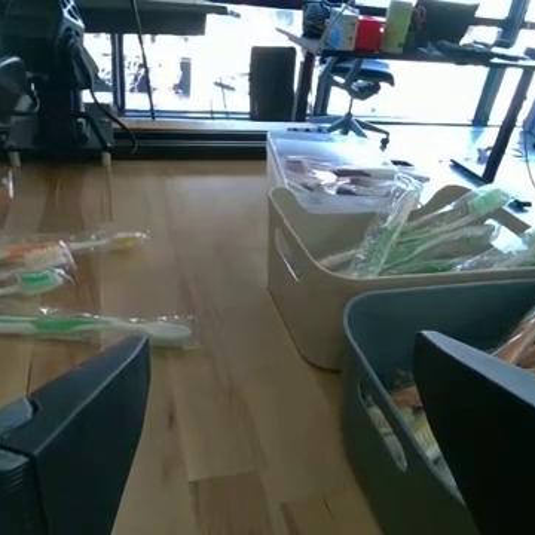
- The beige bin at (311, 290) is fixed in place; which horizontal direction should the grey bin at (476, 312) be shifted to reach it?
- left
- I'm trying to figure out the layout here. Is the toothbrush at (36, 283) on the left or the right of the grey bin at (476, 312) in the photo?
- left
